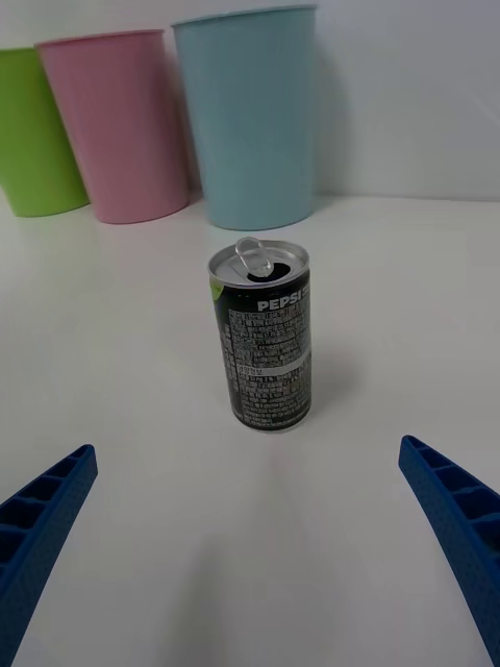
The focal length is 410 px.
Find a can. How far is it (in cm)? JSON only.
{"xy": [263, 309], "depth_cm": 19.5}
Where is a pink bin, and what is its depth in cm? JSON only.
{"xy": [119, 109], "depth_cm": 50.5}
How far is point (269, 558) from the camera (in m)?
0.187
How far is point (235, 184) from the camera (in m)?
0.489
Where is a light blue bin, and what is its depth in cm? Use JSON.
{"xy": [249, 96], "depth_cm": 42.9}
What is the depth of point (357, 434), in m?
0.240
